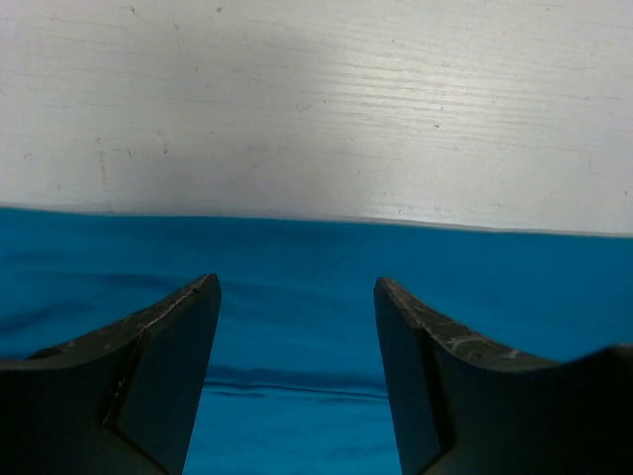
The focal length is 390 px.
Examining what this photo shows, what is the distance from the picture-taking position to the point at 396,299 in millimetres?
116

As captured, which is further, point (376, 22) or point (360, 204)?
point (360, 204)

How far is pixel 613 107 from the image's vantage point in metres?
0.18

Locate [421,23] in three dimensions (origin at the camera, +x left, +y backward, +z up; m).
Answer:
(-0.049, -0.168, 0.095)

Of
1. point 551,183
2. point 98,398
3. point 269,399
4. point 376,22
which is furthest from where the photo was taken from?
point 269,399

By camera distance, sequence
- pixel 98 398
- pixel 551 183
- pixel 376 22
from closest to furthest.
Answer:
pixel 98 398 < pixel 376 22 < pixel 551 183

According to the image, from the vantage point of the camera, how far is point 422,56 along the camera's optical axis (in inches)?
6.81

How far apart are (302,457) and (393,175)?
19.1cm

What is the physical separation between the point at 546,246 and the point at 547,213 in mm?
18

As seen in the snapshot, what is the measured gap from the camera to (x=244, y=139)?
0.19 meters

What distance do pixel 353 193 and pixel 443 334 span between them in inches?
4.61

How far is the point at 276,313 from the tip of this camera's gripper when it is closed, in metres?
0.07

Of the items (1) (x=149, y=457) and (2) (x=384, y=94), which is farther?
(2) (x=384, y=94)

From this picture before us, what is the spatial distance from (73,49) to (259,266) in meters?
0.13

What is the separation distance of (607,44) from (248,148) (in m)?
0.17

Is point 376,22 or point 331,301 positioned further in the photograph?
point 331,301

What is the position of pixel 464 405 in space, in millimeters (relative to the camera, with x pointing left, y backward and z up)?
(-25, -63, -27)

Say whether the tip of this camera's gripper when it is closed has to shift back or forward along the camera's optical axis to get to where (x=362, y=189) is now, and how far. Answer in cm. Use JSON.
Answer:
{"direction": "forward", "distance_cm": 4.5}

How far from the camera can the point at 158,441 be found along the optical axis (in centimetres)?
9.4

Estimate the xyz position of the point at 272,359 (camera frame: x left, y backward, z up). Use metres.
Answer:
(0.021, -0.227, -0.069)

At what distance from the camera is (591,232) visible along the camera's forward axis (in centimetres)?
20.2

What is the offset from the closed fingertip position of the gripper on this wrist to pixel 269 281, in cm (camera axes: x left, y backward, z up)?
(1.6, -6.1, -0.5)

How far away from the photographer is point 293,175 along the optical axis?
192mm

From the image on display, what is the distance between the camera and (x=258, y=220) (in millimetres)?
200

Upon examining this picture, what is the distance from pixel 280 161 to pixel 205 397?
15.0 centimetres

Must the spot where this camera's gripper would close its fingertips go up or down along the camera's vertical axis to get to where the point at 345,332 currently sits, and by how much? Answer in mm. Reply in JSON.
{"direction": "down", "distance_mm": 35}

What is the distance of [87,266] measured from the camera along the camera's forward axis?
8.13 inches
